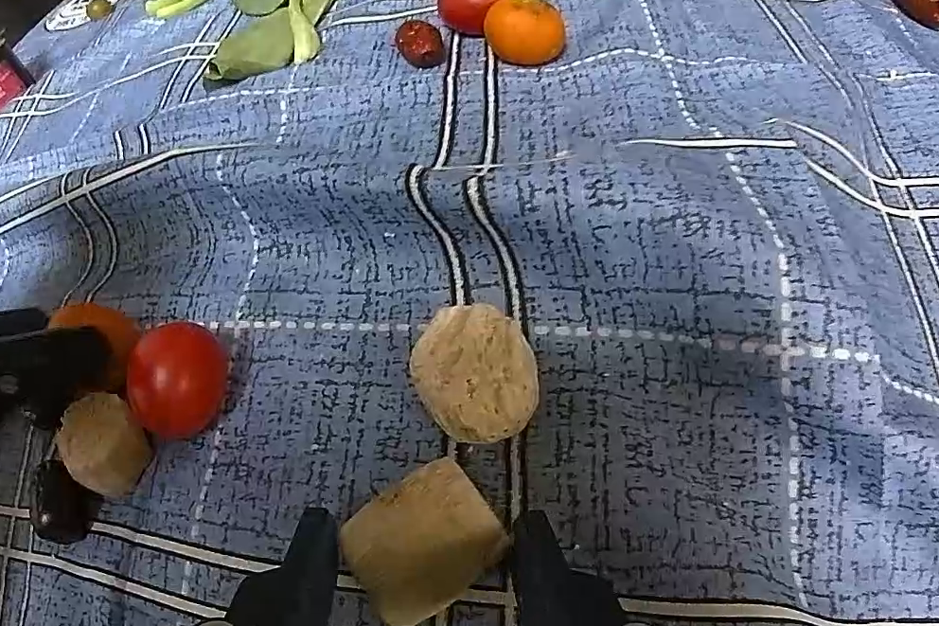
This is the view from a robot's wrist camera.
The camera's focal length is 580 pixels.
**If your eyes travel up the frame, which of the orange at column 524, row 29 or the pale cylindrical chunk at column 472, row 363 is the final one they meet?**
the orange

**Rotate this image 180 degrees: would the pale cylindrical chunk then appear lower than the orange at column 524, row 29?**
no

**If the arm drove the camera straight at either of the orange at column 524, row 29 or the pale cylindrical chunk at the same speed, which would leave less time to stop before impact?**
the pale cylindrical chunk

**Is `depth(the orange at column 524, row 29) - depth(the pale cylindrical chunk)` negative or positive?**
positive

